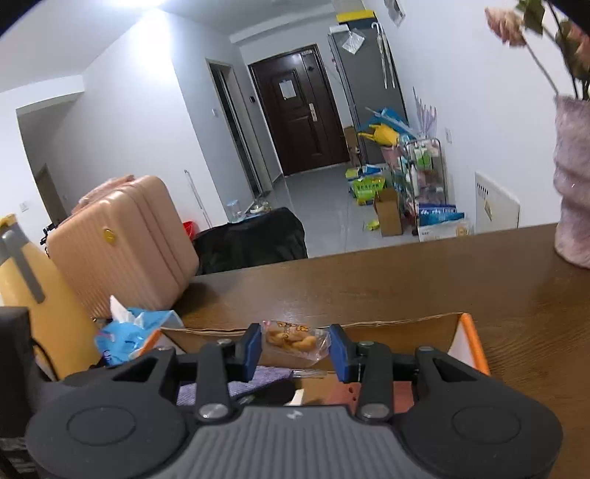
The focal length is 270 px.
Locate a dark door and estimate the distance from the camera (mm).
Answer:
(295, 111), 3974 mm

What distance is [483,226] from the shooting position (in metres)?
1.07

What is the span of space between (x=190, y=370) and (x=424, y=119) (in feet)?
7.27

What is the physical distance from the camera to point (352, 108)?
2.38 metres

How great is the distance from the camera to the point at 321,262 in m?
0.46

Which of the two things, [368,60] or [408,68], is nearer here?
[408,68]

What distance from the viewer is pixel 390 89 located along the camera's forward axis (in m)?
2.17

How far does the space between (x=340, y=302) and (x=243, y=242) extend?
80.6cm

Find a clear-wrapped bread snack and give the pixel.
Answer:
(293,341)

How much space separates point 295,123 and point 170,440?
4690 mm

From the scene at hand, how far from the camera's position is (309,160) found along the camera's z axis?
4396 millimetres

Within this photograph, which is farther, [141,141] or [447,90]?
[141,141]

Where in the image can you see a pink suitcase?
[125,239]

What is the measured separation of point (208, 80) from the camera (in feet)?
8.39

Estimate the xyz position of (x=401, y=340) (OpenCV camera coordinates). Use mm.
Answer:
(87, 62, 212)

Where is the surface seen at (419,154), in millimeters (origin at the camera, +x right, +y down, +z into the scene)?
(772, -696, 1497)

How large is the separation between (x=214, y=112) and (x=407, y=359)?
3.28 meters

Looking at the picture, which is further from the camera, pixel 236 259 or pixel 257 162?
pixel 257 162

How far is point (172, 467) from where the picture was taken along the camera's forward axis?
0.04 meters

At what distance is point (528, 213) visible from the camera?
66.4 centimetres
